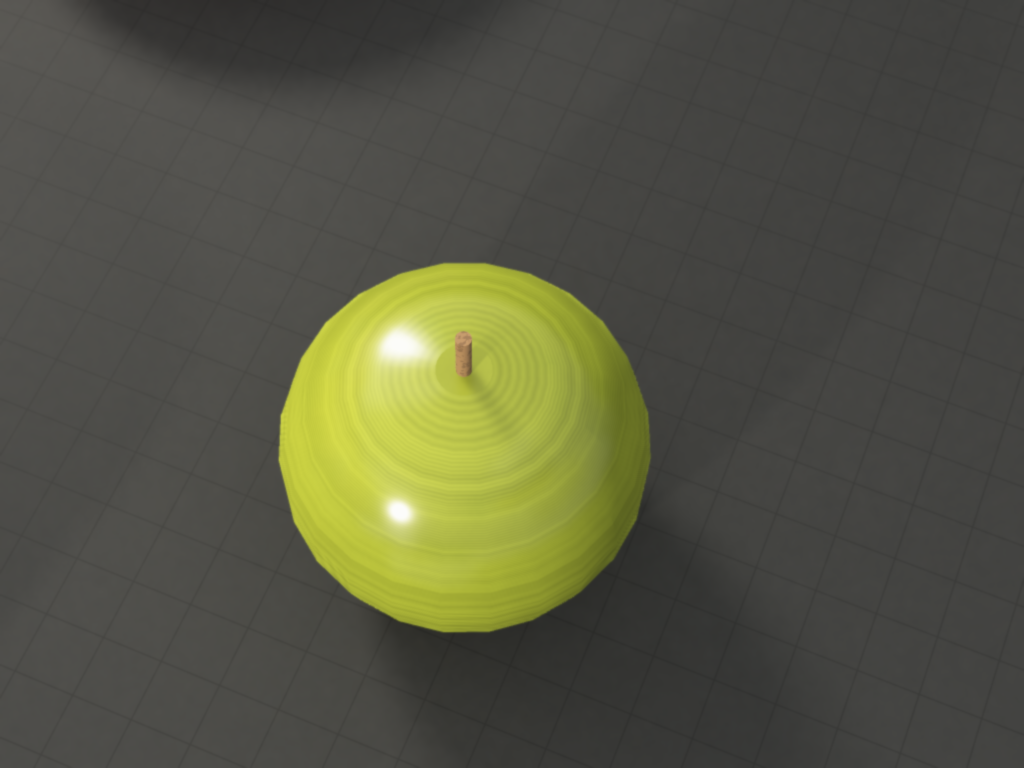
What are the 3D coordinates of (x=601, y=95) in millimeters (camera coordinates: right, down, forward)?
(18, -58, 371)

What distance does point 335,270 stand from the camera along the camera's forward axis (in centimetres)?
35.2

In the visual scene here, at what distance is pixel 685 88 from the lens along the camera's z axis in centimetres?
37.2

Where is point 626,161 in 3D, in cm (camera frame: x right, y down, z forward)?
(2.3, -4.4, 36.4)

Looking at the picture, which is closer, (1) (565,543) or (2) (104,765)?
(1) (565,543)

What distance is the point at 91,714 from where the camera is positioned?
1.025 feet

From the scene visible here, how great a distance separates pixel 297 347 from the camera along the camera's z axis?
344 mm

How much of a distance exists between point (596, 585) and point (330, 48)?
12.7 cm

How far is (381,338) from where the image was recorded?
0.28m

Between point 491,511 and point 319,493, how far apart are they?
0.03 meters

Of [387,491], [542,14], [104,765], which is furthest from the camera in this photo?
[542,14]

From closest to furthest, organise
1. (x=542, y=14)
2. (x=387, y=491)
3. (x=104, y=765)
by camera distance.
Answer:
1. (x=387, y=491)
2. (x=104, y=765)
3. (x=542, y=14)

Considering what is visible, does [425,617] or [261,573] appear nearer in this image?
[425,617]

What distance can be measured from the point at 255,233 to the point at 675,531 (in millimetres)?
100

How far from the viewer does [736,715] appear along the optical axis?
0.31 metres

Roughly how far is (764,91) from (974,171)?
45mm

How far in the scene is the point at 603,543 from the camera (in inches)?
11.44

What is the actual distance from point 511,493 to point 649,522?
0.06 metres

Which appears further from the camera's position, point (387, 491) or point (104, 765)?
point (104, 765)

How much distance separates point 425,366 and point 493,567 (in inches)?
1.28

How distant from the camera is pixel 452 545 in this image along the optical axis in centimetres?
27.8

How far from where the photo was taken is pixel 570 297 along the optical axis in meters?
0.30

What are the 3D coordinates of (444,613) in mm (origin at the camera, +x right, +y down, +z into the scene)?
(-11, 36, 288)
